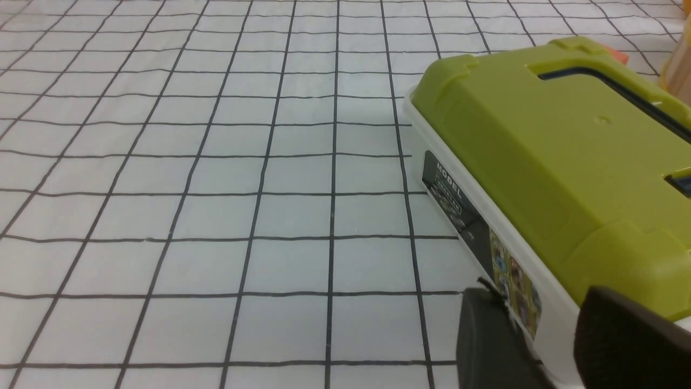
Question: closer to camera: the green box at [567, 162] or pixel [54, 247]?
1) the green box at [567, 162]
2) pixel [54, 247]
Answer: 1

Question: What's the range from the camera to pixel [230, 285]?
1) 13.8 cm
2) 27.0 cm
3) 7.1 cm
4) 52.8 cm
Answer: 2

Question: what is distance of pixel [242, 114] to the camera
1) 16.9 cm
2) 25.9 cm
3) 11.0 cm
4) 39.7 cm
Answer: 4

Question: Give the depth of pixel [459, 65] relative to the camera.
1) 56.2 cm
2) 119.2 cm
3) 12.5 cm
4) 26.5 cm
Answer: 4

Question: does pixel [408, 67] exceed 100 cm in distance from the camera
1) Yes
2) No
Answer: 2

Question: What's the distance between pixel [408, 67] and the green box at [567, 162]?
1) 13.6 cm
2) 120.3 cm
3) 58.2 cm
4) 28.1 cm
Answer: 4

